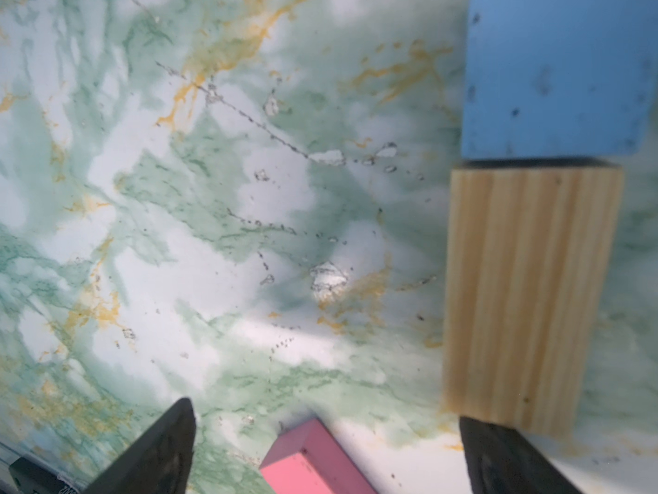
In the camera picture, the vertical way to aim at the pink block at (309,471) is down.
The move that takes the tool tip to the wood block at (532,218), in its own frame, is 1.6 inches right, 2.5 inches up and 0.2 inches back.
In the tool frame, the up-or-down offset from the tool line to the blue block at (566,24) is 3.7 inches up.
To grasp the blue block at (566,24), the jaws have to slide right.
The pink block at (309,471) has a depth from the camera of 4.4 inches.
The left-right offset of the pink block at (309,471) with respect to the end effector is 0.2 inches left.
